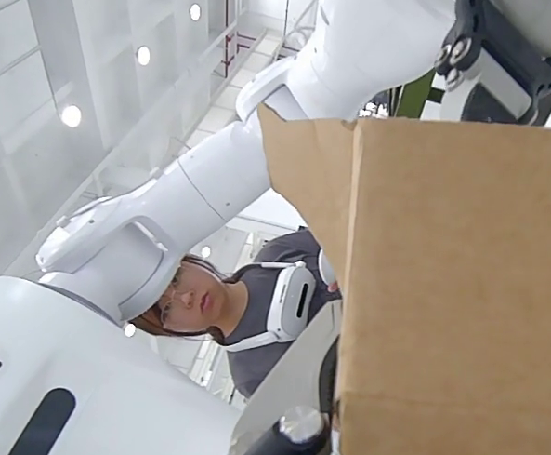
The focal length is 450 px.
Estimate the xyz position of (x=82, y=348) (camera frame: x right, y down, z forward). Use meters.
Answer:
(-0.163, 0.102, 0.399)

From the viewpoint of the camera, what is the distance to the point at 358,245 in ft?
0.27

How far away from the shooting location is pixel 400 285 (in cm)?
7.3

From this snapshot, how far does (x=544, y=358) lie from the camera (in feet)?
0.19

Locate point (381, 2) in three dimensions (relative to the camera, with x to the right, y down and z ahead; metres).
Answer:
(0.072, -0.155, 0.317)

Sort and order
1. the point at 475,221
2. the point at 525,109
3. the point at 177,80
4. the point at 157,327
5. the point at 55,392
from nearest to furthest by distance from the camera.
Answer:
the point at 475,221 → the point at 525,109 → the point at 55,392 → the point at 157,327 → the point at 177,80

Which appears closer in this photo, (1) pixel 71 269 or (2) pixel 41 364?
(2) pixel 41 364

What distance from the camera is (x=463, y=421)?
53mm

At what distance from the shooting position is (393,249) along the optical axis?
80mm

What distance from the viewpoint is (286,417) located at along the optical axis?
8.1cm

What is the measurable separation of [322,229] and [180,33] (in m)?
7.22

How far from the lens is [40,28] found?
5.09 m

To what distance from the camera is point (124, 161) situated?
6.16 metres

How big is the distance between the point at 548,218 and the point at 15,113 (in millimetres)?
5571

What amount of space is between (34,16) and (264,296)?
16.903 ft

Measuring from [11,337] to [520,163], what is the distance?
399 mm

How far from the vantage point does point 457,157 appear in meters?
0.10

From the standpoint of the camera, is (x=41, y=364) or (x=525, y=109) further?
(x=41, y=364)

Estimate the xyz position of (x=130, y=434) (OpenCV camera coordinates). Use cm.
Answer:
(-12.1, 16.9, 37.0)

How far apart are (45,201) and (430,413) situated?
591.1 centimetres

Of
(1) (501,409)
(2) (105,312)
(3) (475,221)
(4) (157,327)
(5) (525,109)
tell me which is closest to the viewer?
(1) (501,409)

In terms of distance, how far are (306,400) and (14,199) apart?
5.62 meters
